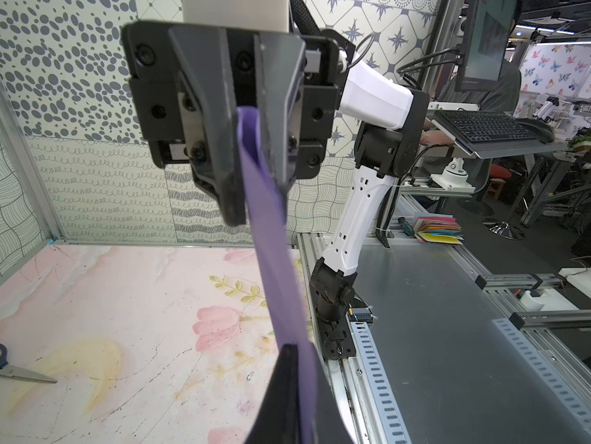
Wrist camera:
[request] camera to pixel column 237, row 172 longer than camera to pixel column 584, row 376? Yes or no?
[reply] No.
[request] camera to pixel column 403, row 104 longer than camera to pixel column 406, row 229? Yes or no?
[reply] No.
[request] camera to pixel column 393, row 203 longer than camera to pixel column 231, row 314? Yes or no?
[reply] Yes.
[request] What distance is pixel column 194, row 38 from the camera at, in inches?
[reply] It's about 3.8 inches away.
[request] How far do you reckon pixel column 406, row 229 is from pixel column 237, row 172, in inches?
[reply] They're about 37.2 inches apart.
